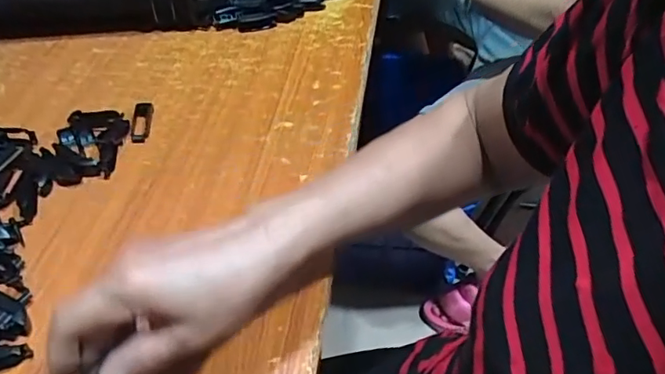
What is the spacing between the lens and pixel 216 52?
24.39 inches

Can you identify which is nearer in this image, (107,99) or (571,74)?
(571,74)

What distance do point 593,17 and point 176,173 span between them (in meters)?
0.360

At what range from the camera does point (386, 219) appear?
361mm

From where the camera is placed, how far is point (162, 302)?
286 mm

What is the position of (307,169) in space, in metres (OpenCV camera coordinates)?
(-0.024, -0.016, 0.495)

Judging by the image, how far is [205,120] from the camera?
0.543 m

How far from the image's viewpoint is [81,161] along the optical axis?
1.561ft

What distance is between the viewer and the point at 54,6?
609 mm

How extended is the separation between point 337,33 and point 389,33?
444mm

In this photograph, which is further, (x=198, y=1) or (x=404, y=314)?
(x=404, y=314)

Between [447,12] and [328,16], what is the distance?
42.0 centimetres

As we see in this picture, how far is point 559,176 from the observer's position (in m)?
0.281

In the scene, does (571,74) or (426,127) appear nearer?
(571,74)

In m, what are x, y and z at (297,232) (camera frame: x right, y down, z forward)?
(-0.022, 0.028, 0.321)

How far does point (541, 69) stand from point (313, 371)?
24.6cm

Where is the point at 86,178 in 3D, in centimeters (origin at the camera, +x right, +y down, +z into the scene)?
(-22.6, -0.8, 47.6)

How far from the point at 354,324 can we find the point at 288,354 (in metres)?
0.685

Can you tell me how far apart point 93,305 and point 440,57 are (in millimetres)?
1035

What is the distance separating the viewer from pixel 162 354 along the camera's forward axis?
11.53 inches

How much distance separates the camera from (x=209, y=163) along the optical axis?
0.496m

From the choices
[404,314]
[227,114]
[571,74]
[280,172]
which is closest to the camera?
[571,74]

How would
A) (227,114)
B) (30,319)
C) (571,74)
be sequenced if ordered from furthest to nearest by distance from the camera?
1. (227,114)
2. (30,319)
3. (571,74)
